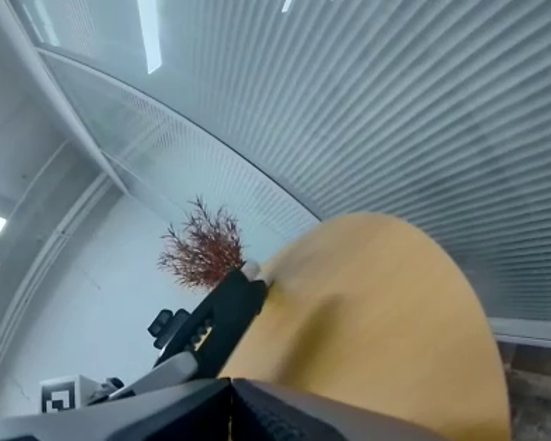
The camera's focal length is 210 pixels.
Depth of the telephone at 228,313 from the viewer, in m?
0.200 meters
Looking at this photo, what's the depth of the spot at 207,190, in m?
1.180 meters
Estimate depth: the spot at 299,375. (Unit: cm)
18.1 centimeters
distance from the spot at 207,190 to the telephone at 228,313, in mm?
1069 millimeters
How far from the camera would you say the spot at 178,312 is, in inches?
81.2 inches
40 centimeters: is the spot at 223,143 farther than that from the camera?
yes
